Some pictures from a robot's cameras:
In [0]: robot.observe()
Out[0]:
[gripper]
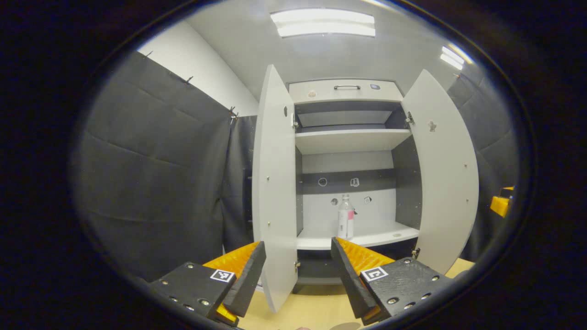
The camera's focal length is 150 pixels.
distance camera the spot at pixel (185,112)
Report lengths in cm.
81.8 cm, roughly.
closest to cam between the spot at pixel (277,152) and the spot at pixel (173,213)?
The spot at pixel (277,152) is nearer.
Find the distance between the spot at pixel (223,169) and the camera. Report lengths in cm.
The depth is 115.8 cm.
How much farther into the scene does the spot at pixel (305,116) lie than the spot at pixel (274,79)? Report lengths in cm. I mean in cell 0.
Around 36.2 cm, I think.
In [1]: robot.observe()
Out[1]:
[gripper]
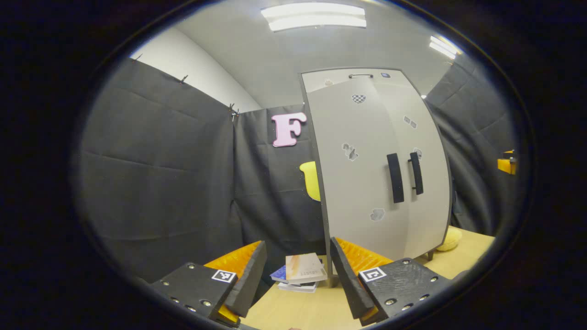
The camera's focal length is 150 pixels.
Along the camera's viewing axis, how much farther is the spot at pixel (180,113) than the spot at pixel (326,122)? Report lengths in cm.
The spot at pixel (180,113) sits 19.0 cm further back.
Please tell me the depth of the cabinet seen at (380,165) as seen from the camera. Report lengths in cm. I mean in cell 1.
42.8 cm from the camera.
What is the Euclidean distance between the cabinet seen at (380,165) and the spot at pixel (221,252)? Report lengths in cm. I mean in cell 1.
Best guess: 104.1 cm.
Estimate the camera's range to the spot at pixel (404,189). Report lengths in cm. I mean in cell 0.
Around 56.7 cm.
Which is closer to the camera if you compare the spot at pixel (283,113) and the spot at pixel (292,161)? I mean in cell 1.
Should be the spot at pixel (292,161).
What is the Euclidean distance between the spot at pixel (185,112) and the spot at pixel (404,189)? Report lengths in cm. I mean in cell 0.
Just about 152.1 cm.
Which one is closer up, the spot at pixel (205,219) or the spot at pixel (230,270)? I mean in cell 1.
I'd say the spot at pixel (230,270).
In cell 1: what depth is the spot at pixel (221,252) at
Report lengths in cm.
Maybe 72.4 cm.
